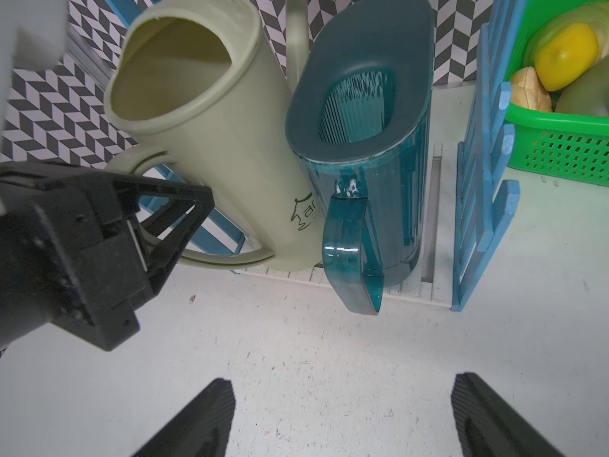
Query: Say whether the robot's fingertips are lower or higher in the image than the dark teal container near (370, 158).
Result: lower
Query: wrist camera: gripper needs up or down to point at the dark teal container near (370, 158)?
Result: up
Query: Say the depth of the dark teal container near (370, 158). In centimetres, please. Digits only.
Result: 13.4
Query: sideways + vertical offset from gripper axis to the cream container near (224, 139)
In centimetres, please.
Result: left by 6.5, then up by 6.7
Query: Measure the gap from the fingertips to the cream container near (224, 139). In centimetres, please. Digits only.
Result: 14.4
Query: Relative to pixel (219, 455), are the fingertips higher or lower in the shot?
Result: higher
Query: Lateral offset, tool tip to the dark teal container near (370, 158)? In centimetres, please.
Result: right by 2.2
